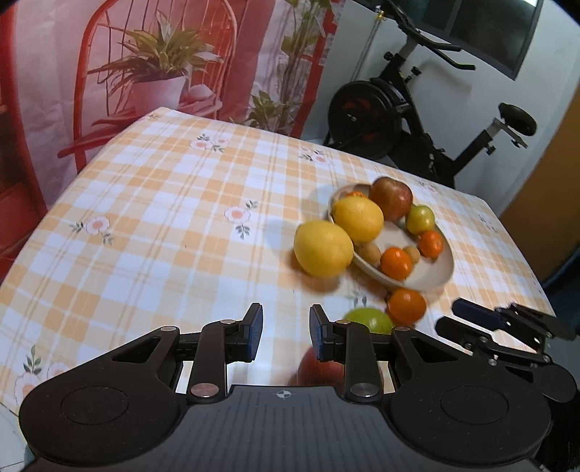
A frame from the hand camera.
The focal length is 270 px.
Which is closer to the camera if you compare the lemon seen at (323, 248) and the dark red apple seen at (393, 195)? The lemon
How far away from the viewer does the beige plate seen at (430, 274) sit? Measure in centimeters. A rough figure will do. 33 cm
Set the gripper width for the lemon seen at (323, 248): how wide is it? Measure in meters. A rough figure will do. 0.06 m
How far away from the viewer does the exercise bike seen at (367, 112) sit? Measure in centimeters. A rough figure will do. 128 cm
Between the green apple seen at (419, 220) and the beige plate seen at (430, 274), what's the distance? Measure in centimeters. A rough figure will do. 8 cm
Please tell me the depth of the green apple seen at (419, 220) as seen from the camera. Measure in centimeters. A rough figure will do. 35 cm
